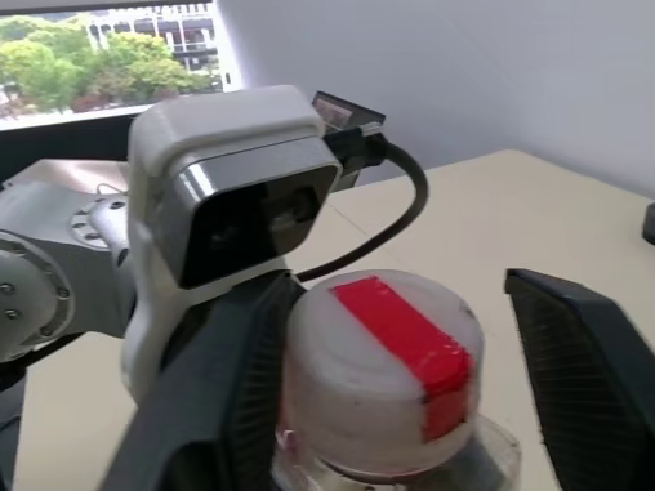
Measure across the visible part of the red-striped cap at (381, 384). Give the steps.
Actual size ≈ 4.2 cm
Endpoints: (373, 474), (392, 271)
Size in pixels = sqrt((392 - 373)^2 + (474 - 271)^2) = 204 px
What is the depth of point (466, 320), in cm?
9.5
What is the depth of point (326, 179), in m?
0.124
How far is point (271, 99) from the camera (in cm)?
12.3
